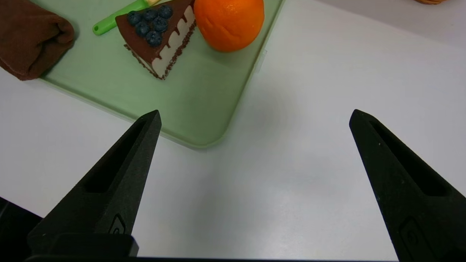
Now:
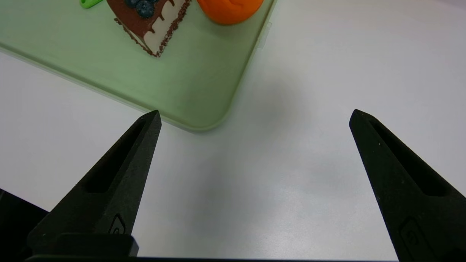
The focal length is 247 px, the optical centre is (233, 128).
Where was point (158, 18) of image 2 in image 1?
[165, 46]
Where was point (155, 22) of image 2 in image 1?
[162, 49]
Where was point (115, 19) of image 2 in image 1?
[125, 45]
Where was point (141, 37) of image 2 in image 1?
[148, 62]
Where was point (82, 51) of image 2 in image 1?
[93, 73]
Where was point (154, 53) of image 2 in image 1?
[160, 76]
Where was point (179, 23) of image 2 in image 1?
[182, 49]
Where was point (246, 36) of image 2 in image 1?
[243, 62]
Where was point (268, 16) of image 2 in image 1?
[263, 45]
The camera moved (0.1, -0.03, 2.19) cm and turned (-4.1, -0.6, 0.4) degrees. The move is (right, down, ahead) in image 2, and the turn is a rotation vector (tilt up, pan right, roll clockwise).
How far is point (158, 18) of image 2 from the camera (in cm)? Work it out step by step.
In image 1: (165, 46)
Lens distortion: small
Without the rotation = (165, 46) rotated by (4.1, 0.6, -0.4) degrees = (165, 27)
Parallax in y = 27 - 18 = 9 px, too small to triangulate
Depth by eye ≈ 23.1 cm
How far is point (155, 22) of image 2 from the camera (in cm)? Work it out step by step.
In image 1: (162, 49)
Lens distortion: small
Without the rotation = (162, 49) rotated by (4.1, 0.6, -0.4) degrees = (162, 30)
Parallax in y = 30 - 22 = 8 px, too small to triangulate
Depth by eye ≈ 22.9 cm
